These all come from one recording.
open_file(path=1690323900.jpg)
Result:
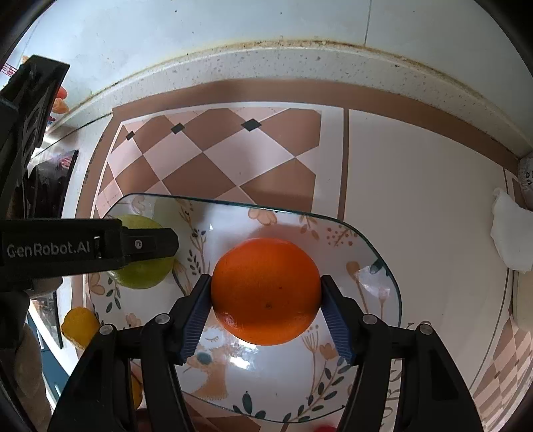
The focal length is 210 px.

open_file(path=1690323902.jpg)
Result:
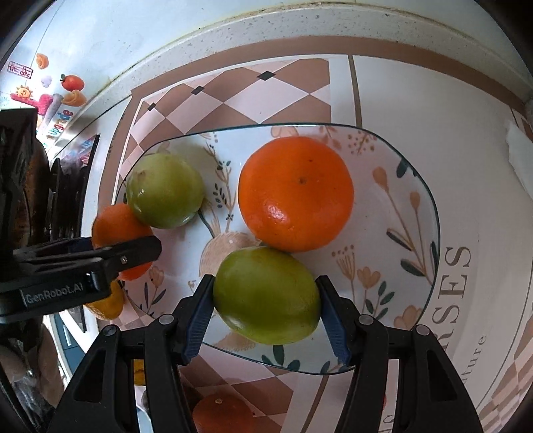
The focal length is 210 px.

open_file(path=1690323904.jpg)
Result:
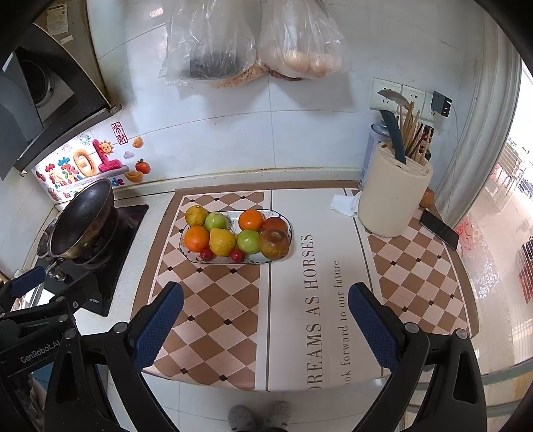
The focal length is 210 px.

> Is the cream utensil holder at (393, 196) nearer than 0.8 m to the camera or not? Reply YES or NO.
YES
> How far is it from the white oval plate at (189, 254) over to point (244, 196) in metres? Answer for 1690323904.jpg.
0.242
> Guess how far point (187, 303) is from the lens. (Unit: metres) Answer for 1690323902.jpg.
0.093
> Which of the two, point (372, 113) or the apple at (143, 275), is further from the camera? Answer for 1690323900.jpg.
point (372, 113)
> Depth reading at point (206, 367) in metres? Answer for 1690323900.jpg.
0.136
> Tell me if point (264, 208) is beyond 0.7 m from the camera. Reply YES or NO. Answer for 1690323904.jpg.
NO
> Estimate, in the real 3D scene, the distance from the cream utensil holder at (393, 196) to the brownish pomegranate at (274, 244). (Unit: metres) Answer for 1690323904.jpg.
0.279
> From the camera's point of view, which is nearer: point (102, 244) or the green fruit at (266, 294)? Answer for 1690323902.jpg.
green fruit at (266, 294)
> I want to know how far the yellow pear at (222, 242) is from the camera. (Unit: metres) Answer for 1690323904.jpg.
0.434
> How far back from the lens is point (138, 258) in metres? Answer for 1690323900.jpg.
0.094
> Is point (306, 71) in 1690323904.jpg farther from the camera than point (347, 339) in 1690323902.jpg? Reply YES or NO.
YES
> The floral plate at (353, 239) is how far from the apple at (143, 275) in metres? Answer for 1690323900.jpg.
0.133
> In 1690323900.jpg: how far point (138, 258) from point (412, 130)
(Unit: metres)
0.235
